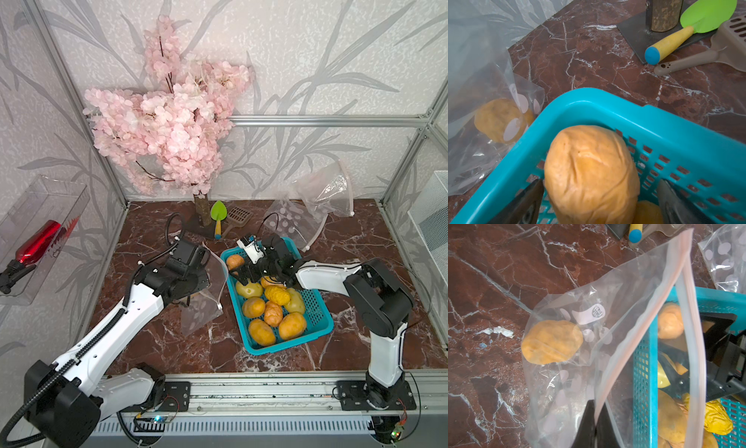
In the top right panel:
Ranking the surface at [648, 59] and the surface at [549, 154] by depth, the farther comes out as the surface at [648, 59].
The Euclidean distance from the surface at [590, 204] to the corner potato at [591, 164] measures 1.8cm.
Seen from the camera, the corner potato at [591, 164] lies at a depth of 7.0cm.
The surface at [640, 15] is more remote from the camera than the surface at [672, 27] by 5.3cm.
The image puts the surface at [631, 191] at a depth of 7.2cm.
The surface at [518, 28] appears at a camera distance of 44.8cm.
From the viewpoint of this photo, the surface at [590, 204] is 6.5cm away.
